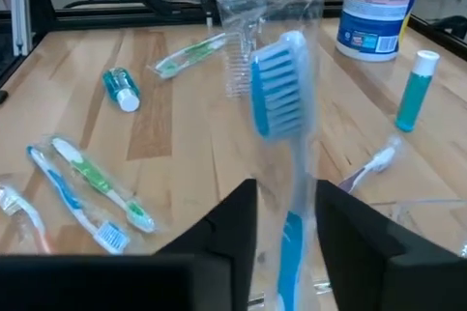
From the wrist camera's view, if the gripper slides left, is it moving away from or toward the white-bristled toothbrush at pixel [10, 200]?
toward

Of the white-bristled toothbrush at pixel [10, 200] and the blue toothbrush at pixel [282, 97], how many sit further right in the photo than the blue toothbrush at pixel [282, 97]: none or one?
none

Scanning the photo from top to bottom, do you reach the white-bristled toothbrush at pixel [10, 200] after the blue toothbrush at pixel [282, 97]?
yes

